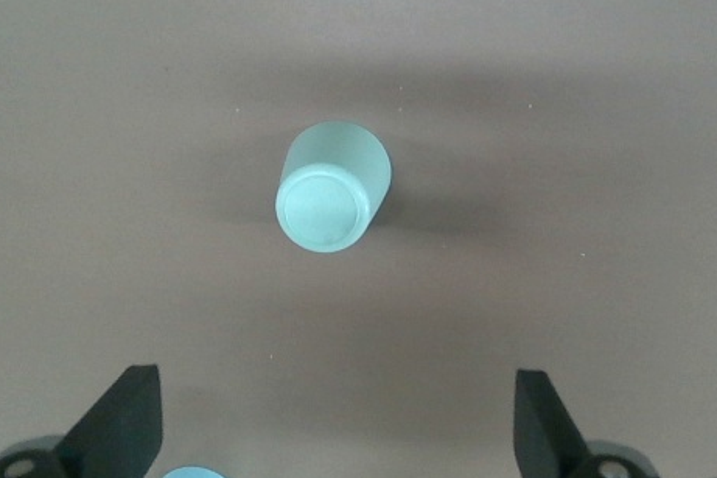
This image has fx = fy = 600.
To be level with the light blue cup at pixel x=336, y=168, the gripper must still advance 7.7 inches.
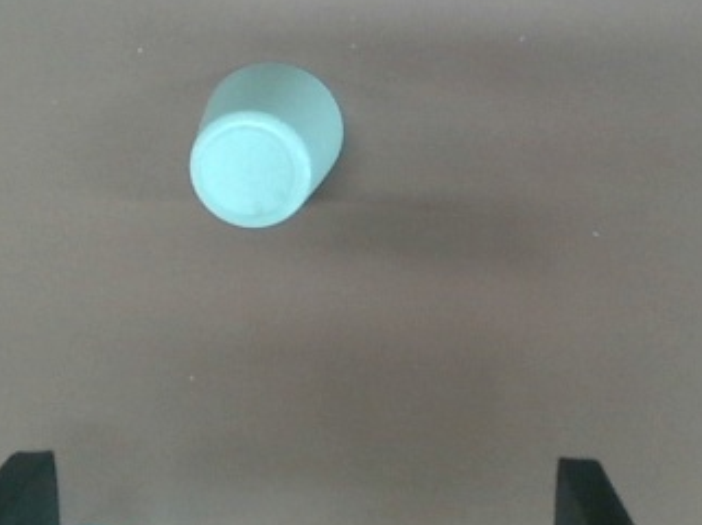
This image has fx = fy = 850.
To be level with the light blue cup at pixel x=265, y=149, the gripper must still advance 9.0 inches.
